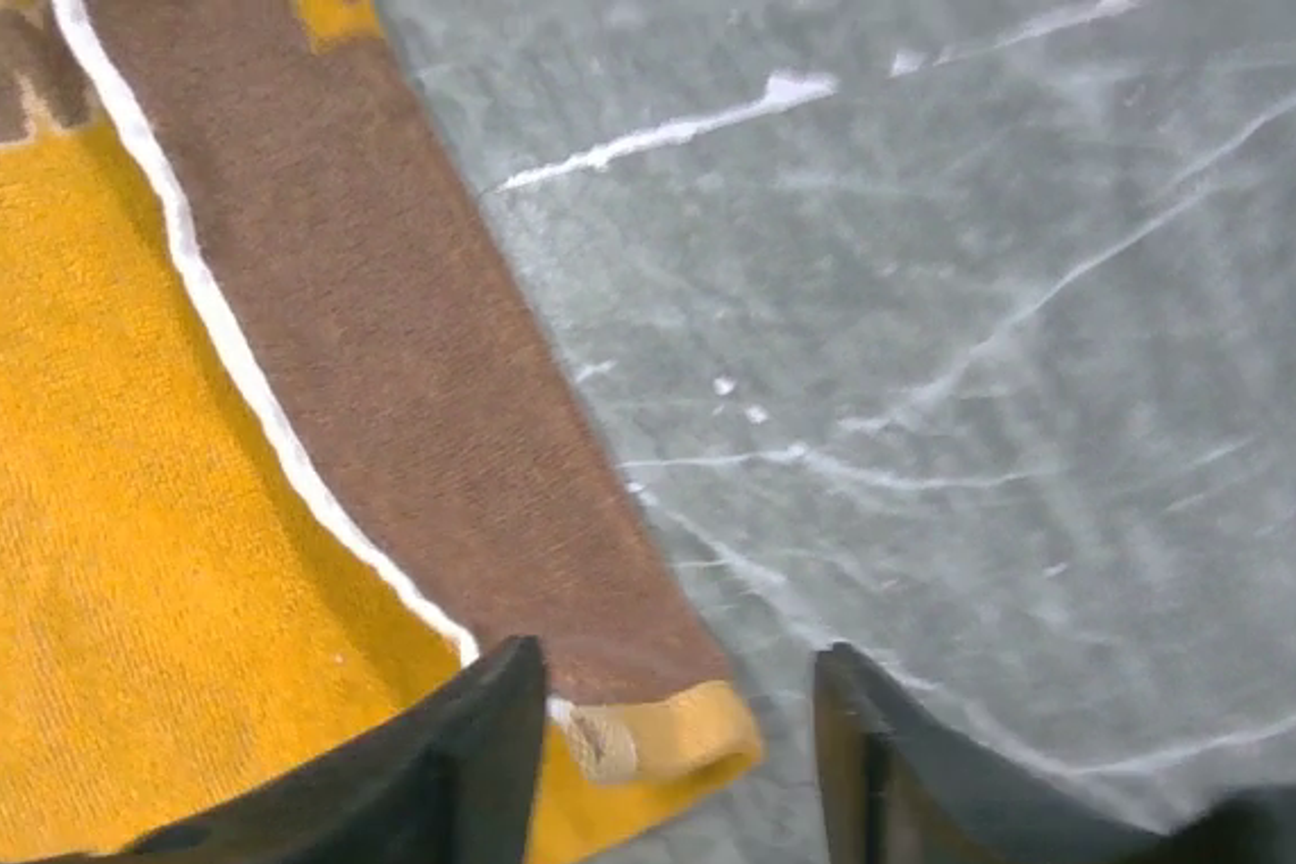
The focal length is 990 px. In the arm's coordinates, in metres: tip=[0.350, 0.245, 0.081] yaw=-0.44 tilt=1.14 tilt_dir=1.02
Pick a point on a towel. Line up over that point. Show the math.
Towel: at (171, 470)
Where the gripper would land: (616, 707)
Offset right in the picture ≈ -0.097 m
Offset up in the picture ≈ 0.048 m
Picture right, in the arm's axes = (cos(yaw), sin(yaw)) = (cos(-0.44), sin(-0.44)) = (0.905, -0.426)
Picture up, in the arm's axes = (-sin(yaw), cos(yaw)) = (0.426, 0.905)
Move = offset right · picture right + offset up · picture up = -0.097 · (0.905, -0.426) + 0.048 · (0.426, 0.905) = (-0.067, 0.085) m
New position = tip + move = (0.350, 0.245) + (-0.067, 0.085) = (0.283, 0.330) m
Distance to move = √((-0.067)² + 0.085²) = 0.108 m
Lined up before moving (within 0.02 m)? 0.108 ≥ 0.02, so no
